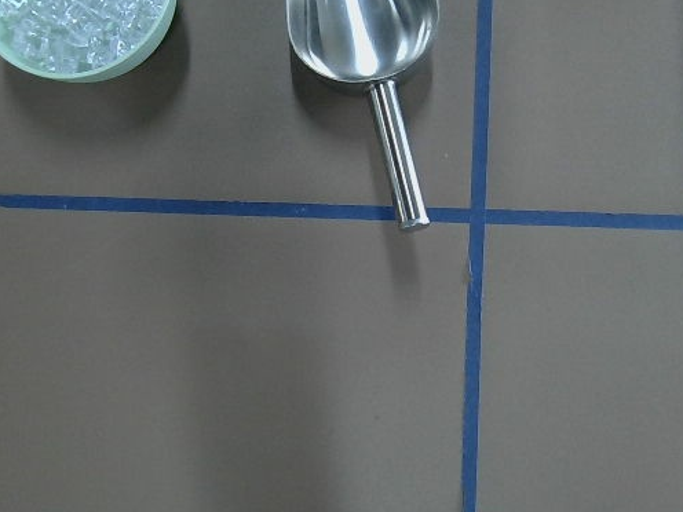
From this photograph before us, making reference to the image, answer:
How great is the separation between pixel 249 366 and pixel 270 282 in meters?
0.059

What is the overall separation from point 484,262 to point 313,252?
116mm

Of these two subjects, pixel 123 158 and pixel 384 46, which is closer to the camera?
pixel 384 46

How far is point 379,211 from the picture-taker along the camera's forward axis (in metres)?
0.436

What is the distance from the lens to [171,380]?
0.435m

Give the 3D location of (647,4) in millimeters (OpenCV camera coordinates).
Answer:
(208, -170, 435)

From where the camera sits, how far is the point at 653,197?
0.427m

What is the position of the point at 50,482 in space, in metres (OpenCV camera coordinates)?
(-0.201, 0.156, 0.435)

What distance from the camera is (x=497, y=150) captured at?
17.09 inches

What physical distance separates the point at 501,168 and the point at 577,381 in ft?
0.493

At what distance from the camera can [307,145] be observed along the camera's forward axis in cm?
44.1

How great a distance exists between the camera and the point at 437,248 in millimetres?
432

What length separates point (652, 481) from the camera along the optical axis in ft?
1.367

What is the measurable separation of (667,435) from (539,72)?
0.255m

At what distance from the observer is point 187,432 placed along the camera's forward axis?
1.419ft

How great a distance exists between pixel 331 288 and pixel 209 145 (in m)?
0.131

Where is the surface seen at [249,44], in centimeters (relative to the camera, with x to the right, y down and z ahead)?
(-6.4, -14.9, 44.7)

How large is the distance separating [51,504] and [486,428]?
0.301 m

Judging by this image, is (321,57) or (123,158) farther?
(123,158)

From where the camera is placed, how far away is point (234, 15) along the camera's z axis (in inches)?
17.66
